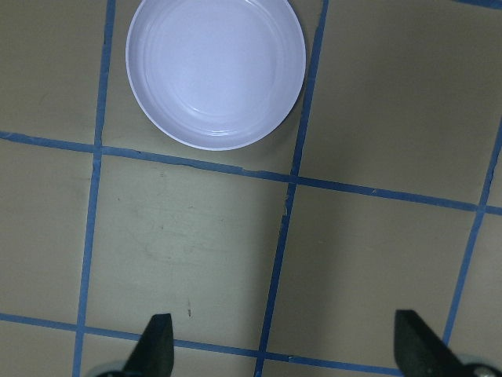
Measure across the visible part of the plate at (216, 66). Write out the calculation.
Real size ≈ 20.0 cm
Opposite edges: (128, 75), (303, 75)
Size in the image = 303 - 128 = 175 px
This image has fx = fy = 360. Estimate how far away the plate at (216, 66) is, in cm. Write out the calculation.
Distance = focal length × real size / size in the image = 360 × 20.0 / 175 = 41.1 cm
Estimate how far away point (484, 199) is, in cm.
46.2
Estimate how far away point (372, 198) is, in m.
0.46
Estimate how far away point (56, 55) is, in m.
0.43
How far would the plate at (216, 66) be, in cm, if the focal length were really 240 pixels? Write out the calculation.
Distance = focal length × real size / size in the image = 240 × 20.0 / 175 = 27.4 cm
